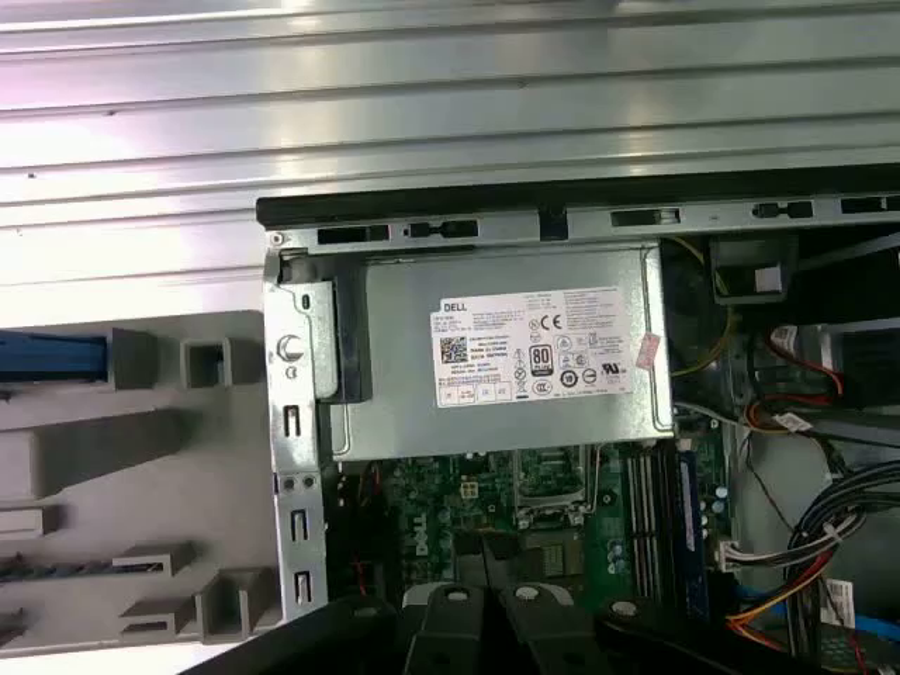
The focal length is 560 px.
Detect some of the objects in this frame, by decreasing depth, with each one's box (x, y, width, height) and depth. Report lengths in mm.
- green motherboard: [382, 429, 348, 180], 353 mm
- black cable bundle: [785, 461, 115, 201], 303 mm
- blue plastic part: [0, 330, 108, 52], 267 mm

